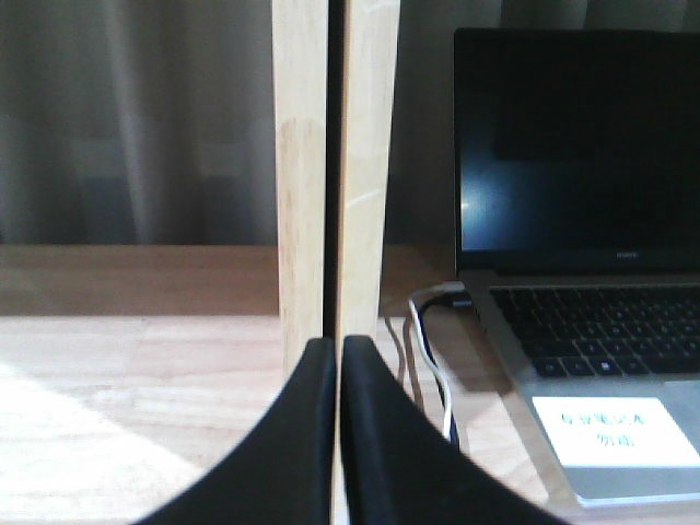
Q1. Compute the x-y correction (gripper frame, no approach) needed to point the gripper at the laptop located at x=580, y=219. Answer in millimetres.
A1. right 220, down 88

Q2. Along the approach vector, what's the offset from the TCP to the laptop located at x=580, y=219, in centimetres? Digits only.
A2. 34.4

